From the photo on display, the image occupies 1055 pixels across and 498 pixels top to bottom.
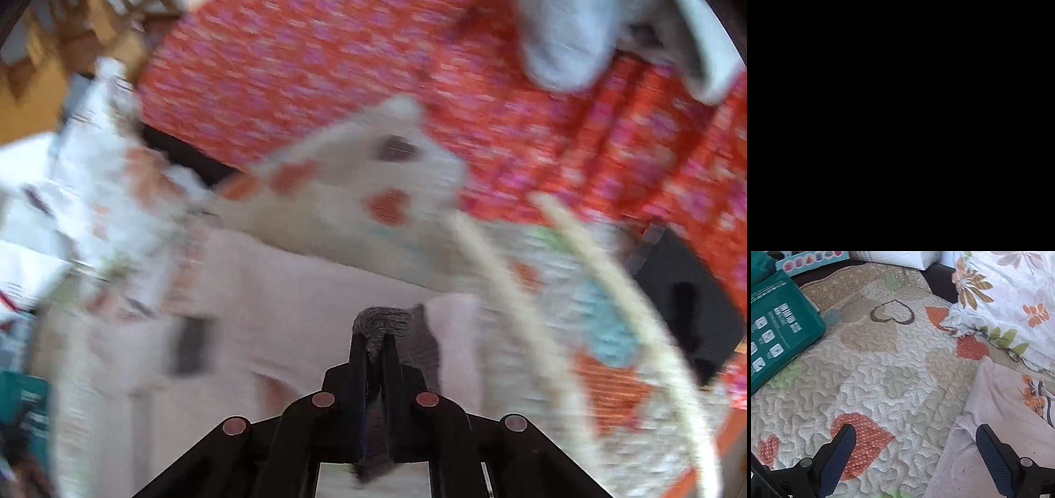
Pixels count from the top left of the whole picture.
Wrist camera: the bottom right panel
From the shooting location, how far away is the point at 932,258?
0.501 m

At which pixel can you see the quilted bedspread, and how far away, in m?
(867,370), 0.293 m

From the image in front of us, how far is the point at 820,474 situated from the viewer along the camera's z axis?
0.063 m

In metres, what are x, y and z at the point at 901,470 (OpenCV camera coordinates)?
(-0.004, 0.122, 0.199)

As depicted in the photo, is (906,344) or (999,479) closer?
(999,479)

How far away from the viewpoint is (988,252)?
1.109 ft

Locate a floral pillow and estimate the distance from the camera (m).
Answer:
(1024, 287), 0.317 m

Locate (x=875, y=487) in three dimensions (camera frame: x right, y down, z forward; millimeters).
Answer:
(-36, 136, 177)

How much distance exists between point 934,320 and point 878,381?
22.9cm

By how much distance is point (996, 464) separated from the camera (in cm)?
7.3

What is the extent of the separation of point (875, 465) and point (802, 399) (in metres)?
0.144

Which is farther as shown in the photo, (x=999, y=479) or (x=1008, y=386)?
(x=1008, y=386)

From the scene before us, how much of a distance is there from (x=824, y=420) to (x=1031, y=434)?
35.8 cm

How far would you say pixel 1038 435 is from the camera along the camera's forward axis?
0.250 m

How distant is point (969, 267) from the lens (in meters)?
0.389

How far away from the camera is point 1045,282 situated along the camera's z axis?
276mm

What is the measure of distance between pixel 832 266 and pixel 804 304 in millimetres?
203

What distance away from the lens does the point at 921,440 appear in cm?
23.2
